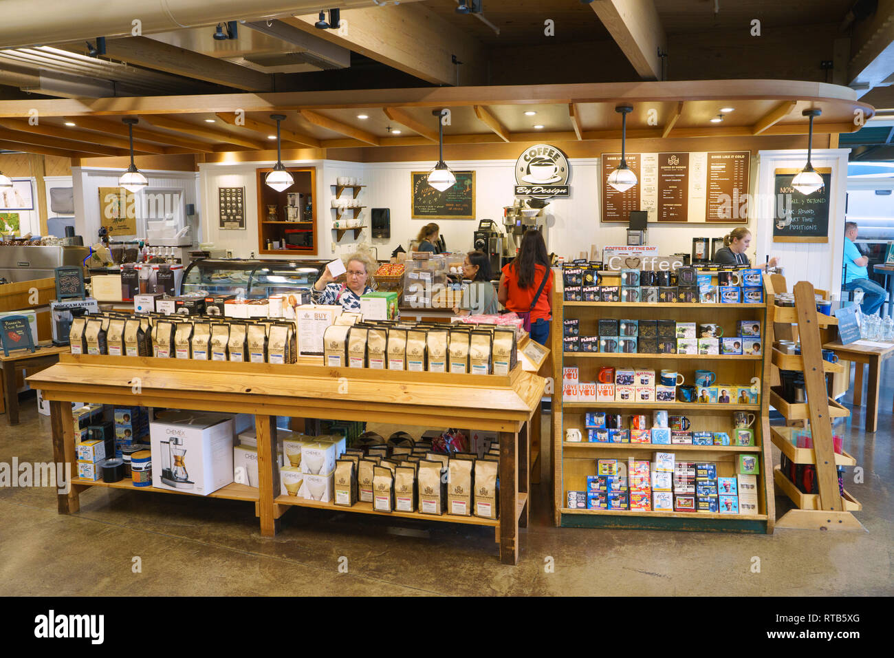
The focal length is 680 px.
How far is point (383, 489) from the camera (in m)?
3.779
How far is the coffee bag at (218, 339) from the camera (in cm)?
404.7
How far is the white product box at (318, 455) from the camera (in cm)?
393.6
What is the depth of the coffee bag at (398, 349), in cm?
374.6
